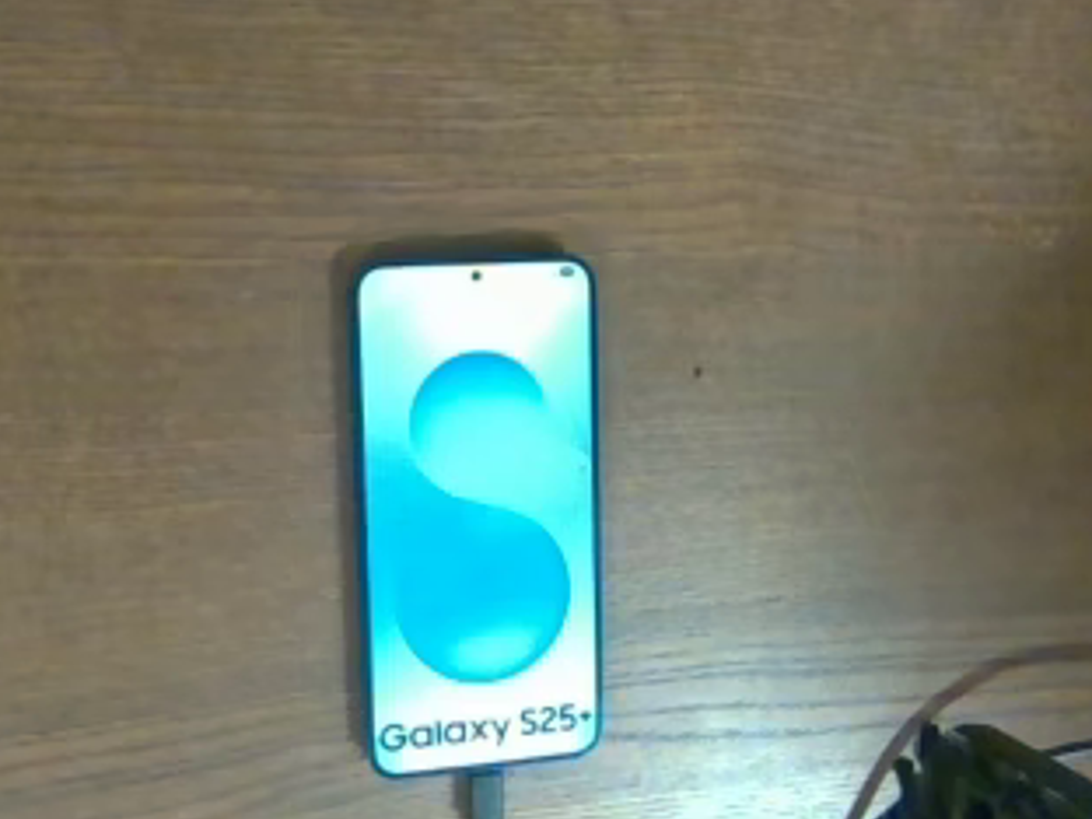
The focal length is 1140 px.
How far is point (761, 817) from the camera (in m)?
0.387
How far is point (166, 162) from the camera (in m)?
0.328
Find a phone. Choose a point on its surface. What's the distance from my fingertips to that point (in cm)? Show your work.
Where the fingertips would meet: pixel (393, 776), depth ≈ 9.5 cm
Phone: pixel (477, 330), depth ≈ 34.2 cm
Ahead = object depth - fingertip depth = 34.2 - 9.5 = 24.7 cm
Right of the fingertips ≈ 2.3 cm
Down from the fingertips ≈ -4.7 cm
Total distance = √(ahead² + right² + down²) = √(24.7² + 2.3² + (-4.7)²) = 25.2 cm
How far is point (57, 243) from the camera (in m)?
0.323
